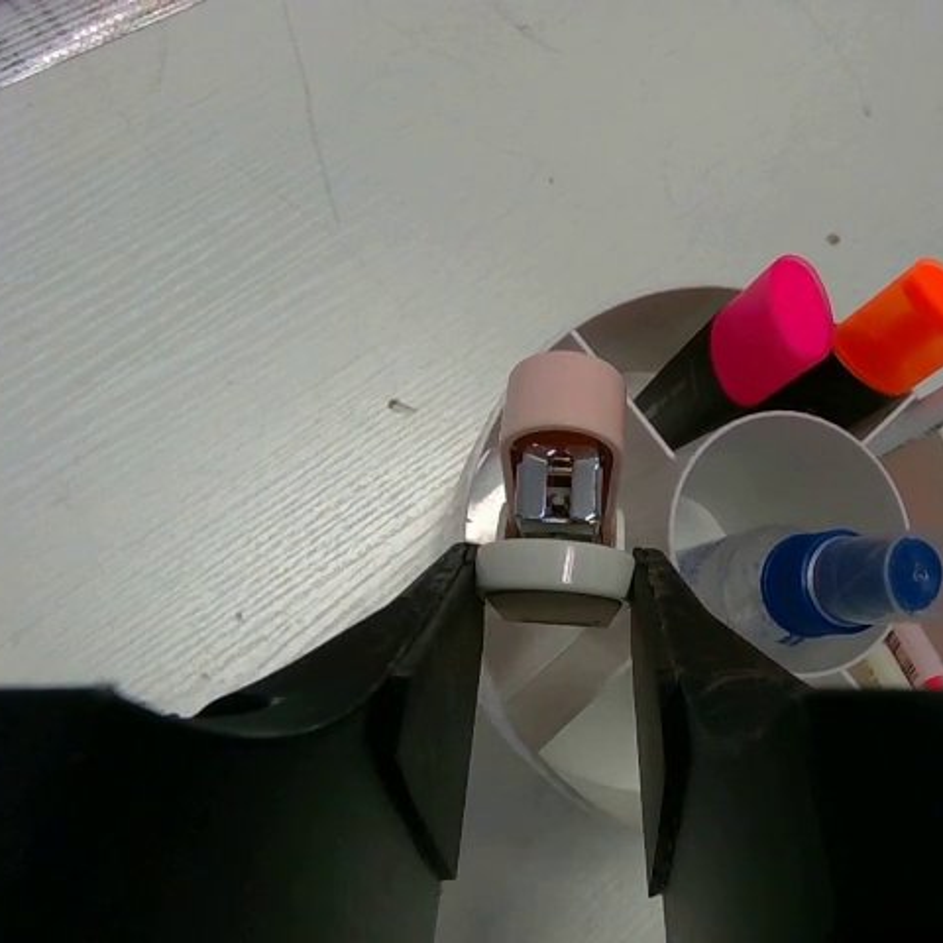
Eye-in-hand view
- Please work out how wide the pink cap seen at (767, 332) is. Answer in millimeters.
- About 31 mm
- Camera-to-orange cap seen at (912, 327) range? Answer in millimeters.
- About 169 mm
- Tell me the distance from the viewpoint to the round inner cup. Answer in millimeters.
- About 184 mm
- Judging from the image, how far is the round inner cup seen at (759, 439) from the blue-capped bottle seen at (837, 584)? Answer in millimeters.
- About 46 mm
